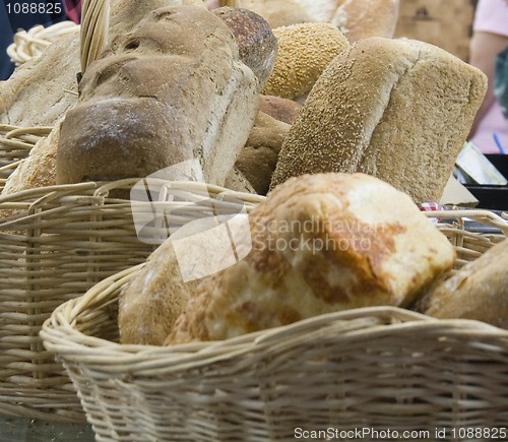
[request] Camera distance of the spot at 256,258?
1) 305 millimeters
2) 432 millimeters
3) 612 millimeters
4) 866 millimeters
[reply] 4
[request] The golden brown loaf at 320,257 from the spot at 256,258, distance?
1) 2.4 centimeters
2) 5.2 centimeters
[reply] 2
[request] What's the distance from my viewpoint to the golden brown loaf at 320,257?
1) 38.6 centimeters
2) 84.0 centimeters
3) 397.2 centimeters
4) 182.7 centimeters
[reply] 2
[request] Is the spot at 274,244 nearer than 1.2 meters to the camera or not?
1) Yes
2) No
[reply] 1
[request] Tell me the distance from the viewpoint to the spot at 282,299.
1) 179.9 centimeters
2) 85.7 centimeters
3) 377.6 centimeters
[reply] 2
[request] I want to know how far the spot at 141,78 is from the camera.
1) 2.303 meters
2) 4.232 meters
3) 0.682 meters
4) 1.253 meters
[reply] 4
